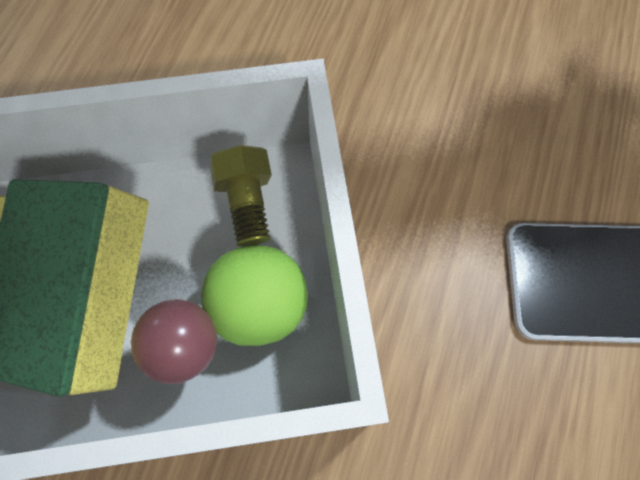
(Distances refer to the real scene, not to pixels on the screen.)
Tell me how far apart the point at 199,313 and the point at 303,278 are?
6.1cm

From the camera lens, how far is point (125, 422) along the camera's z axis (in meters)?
0.29

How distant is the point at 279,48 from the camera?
1.273 ft

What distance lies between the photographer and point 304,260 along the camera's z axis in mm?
328

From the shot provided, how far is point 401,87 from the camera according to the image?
0.38 meters

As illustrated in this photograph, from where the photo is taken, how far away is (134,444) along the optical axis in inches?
8.83

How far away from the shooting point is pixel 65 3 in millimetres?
403

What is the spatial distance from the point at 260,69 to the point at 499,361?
0.23m

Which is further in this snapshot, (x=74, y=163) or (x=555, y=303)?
(x=74, y=163)

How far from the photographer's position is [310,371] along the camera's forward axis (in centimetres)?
30.5

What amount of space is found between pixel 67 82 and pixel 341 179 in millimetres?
244

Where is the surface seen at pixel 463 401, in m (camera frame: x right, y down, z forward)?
(0.085, 0.096, 0.302)

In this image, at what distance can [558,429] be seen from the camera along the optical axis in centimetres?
29.6

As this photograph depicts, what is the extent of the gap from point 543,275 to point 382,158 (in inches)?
5.14

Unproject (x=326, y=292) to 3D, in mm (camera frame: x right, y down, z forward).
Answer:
(4, 33, 321)

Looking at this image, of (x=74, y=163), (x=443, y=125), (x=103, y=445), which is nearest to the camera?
(x=103, y=445)

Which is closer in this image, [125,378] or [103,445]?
[103,445]
